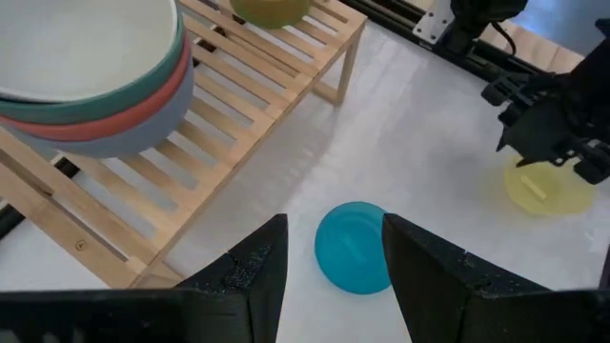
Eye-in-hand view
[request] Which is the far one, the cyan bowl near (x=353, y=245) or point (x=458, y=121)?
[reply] point (x=458, y=121)
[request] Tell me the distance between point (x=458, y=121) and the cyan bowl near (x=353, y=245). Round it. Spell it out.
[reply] thirty-one centimetres
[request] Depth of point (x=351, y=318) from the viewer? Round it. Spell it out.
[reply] forty-two centimetres
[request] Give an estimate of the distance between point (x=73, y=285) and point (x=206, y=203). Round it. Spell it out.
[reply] twenty-seven centimetres
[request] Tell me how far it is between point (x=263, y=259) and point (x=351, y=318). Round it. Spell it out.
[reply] forty centimetres
